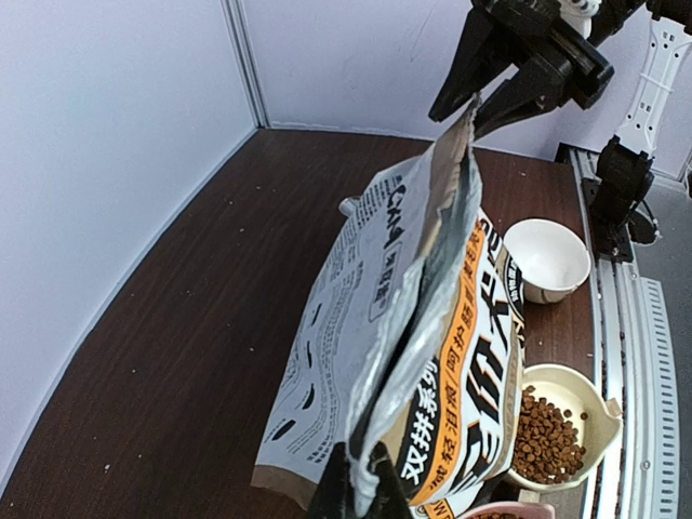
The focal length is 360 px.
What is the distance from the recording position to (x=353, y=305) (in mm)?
188

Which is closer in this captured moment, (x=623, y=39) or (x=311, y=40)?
(x=623, y=39)

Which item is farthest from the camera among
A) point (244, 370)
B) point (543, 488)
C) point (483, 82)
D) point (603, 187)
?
point (603, 187)

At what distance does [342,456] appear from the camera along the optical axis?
8.2cm

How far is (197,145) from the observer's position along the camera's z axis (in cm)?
67.2

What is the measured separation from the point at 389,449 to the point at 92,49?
0.65 metres

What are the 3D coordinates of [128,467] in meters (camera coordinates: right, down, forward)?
(-0.274, 0.237, 0.337)

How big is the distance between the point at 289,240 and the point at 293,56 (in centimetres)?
45.5

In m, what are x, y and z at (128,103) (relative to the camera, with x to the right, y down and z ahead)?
(-0.383, -0.282, 0.489)

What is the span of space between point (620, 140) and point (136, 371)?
74.4cm

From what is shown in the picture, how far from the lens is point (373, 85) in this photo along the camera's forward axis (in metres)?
0.70

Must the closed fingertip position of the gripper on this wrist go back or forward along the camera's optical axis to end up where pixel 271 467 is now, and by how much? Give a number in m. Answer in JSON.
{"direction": "forward", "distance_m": 0.064}

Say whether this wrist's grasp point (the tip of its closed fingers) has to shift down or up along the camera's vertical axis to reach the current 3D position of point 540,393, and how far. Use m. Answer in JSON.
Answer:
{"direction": "down", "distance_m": 0.074}

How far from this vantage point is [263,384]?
40.2 cm

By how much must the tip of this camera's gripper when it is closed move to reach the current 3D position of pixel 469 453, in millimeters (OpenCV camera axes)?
(48, 25, 44)

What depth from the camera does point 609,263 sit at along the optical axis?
455 millimetres

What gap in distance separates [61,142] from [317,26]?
1.746 feet

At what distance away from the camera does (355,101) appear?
745 millimetres

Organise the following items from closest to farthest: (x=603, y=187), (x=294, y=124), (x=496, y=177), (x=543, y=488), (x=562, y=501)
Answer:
1. (x=543, y=488)
2. (x=562, y=501)
3. (x=603, y=187)
4. (x=496, y=177)
5. (x=294, y=124)

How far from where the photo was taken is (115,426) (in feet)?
1.22

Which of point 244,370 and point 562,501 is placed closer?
point 562,501

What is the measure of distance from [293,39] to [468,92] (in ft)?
2.09

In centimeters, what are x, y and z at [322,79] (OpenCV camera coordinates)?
(-7.1, -42.1, 72.7)

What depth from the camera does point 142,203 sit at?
0.57 metres

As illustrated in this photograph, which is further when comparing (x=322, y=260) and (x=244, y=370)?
(x=322, y=260)

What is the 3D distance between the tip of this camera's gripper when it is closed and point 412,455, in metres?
0.03

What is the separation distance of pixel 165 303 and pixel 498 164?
621 millimetres
